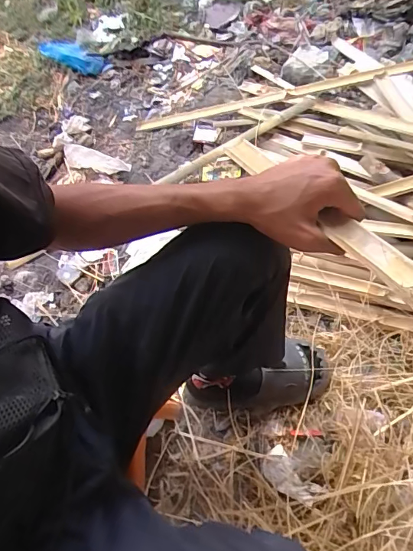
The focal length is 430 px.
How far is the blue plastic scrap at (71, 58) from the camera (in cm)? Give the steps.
Opposite edges: (40, 43), (101, 72)
True span ≈ 22.4 cm
Apparent span = √((101 - 40)² + (72 - 43)²) = 68 px
Depth = focal length · true span / apparent span = 430 · 22.4 / 68 = 141.6 cm
